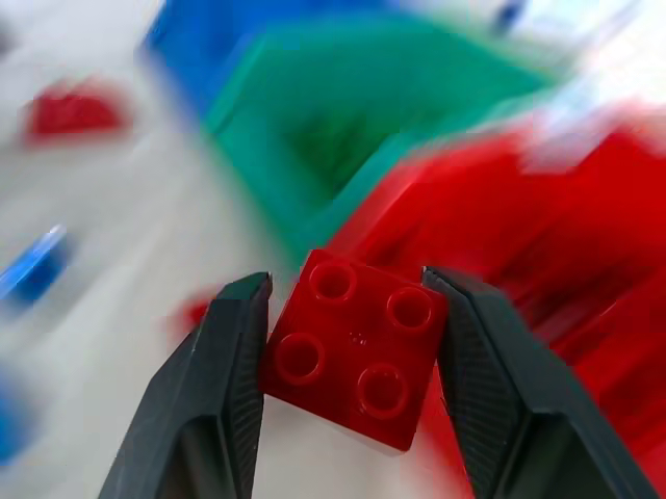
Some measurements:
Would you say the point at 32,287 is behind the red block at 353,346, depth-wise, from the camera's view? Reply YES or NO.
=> YES
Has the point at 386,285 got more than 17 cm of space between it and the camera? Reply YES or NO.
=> NO
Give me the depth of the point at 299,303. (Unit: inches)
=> roughly 3.3 in
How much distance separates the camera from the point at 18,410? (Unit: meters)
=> roughly 0.157 m
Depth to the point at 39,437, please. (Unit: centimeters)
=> roughly 15.1 cm
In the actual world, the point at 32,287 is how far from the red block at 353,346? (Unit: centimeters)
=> roughly 16.8 cm
